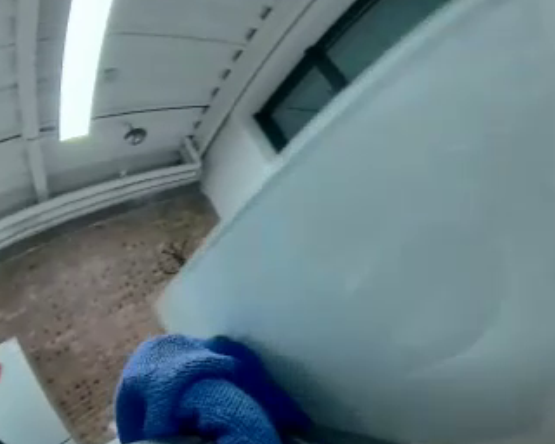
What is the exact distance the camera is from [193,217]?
10.955 feet

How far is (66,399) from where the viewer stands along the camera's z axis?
62.58 inches

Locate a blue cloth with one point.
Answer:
[208, 398]

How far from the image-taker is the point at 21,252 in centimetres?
197.6

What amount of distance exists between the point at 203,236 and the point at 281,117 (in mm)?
1703

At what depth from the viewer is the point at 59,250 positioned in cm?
221.9

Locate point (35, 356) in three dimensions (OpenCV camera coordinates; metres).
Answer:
(-2.230, 1.084, 1.618)

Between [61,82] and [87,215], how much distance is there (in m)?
1.699

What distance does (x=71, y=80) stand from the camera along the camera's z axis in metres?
1.338

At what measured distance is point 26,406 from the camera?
105.4 centimetres

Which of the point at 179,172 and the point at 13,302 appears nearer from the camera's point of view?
the point at 13,302

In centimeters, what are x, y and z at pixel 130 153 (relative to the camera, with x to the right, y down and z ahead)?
(-163.2, -85.0, 282.1)

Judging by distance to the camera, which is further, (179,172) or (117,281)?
(179,172)

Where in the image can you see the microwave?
(541,238)

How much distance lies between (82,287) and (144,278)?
668mm

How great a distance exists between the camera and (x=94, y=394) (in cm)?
176.2

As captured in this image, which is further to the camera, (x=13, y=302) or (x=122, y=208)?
(x=122, y=208)

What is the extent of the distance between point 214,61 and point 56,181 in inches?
77.45

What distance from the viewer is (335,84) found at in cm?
250.0
